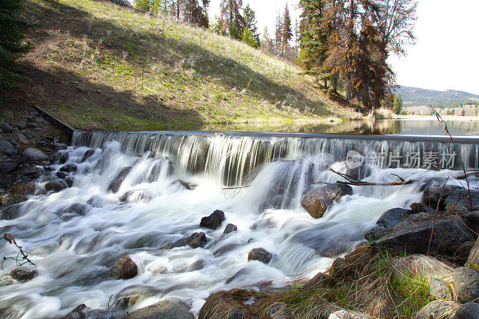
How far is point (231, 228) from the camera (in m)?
5.480
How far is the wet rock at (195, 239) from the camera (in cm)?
503.9
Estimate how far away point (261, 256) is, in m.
4.281
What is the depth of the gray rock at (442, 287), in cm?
207.8
